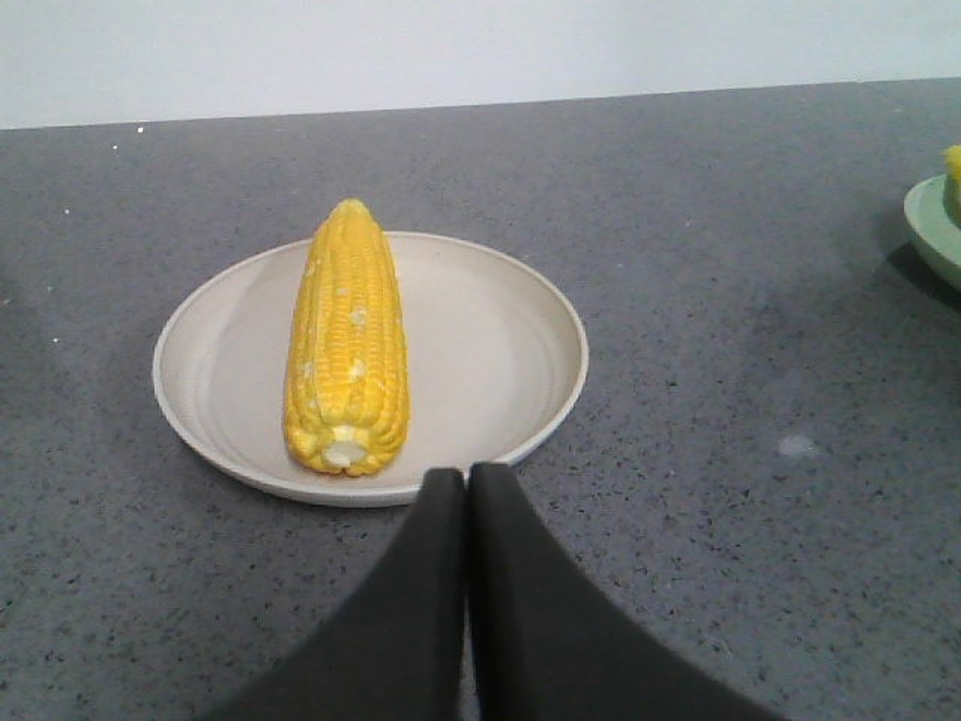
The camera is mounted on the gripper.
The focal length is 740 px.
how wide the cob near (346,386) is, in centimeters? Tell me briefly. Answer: In reality, the cob near (346,386) is 4.8 cm wide.
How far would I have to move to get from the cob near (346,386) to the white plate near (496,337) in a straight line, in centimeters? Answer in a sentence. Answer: A straight line from the cob near (346,386) to the white plate near (496,337) would be 11.1 cm long.
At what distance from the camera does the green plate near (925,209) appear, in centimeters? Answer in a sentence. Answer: From where the picture was taken, the green plate near (925,209) is about 47.5 cm away.
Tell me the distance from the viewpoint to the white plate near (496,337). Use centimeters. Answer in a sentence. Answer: The white plate near (496,337) is at a depth of 37.6 cm.
